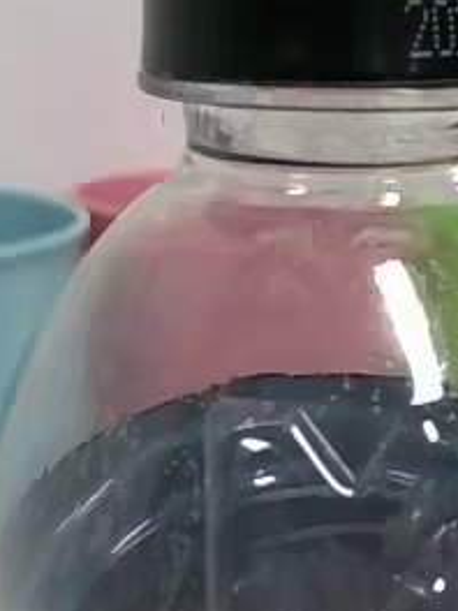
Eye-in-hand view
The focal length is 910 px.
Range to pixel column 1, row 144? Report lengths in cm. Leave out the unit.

46.8

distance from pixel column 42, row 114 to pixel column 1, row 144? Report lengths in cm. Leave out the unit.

2.5

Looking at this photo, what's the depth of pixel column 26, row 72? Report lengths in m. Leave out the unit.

0.465

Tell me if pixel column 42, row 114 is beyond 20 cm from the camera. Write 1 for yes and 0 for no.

1

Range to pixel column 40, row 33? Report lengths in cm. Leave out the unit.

46.4

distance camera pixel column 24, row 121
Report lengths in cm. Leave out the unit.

47.0

